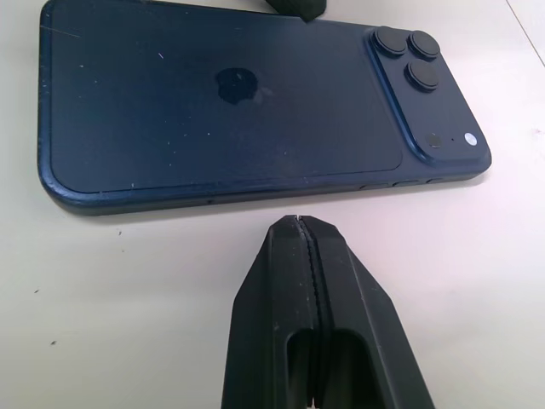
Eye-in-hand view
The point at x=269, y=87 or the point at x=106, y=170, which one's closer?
Of the point at x=106, y=170 and the point at x=269, y=87, the camera is closer to the point at x=106, y=170.
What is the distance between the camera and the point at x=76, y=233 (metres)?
The depth of the point at x=76, y=233 is 0.095 m.
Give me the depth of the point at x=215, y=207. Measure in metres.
The distance from the camera to the point at x=215, y=207 comes out to 0.108 m.
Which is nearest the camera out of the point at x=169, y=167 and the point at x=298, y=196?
Between the point at x=298, y=196 and the point at x=169, y=167, the nearer to the camera turns out to be the point at x=169, y=167.
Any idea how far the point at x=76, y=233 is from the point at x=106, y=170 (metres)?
The distance of the point at x=76, y=233 from the point at x=106, y=170 is about 0.020 m.
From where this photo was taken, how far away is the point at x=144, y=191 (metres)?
The z-distance from the camera to the point at x=144, y=191 is 0.096 m.
